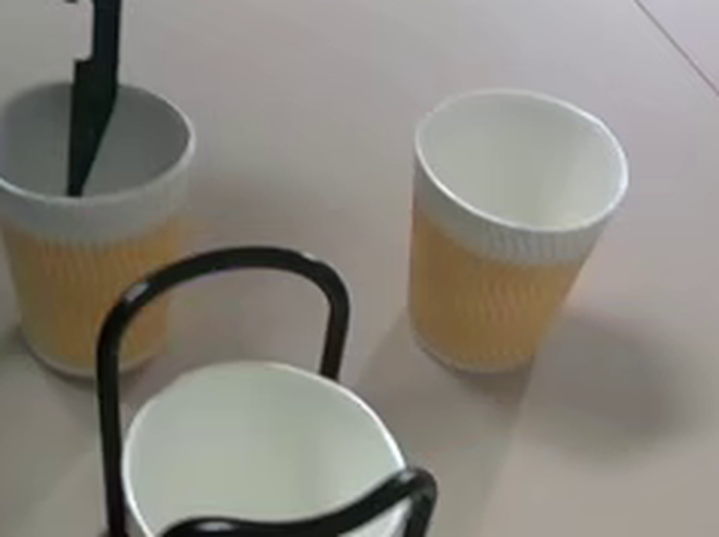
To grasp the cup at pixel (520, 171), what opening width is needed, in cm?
6.2 centimetres
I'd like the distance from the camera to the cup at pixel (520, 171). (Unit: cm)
44.0 centimetres
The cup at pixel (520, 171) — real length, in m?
0.100 metres
